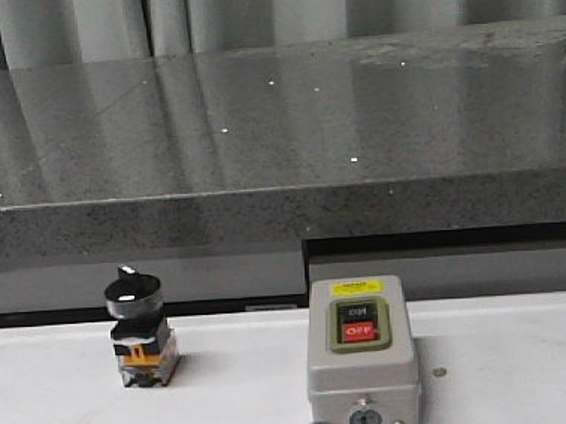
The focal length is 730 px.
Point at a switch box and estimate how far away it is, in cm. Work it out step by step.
Location: (365, 390)
Edge pixels: (307, 361), (416, 354)
Size in the image = sqrt((416 - 307)**2 + (361 - 354)**2) = 109 px
True size ~ 5.6 cm
Depth = focal length * true size / size in the image = 730 * 5.6 / 109 = 37.5 cm
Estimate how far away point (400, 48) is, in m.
0.910
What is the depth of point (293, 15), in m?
1.072
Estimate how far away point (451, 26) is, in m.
1.042
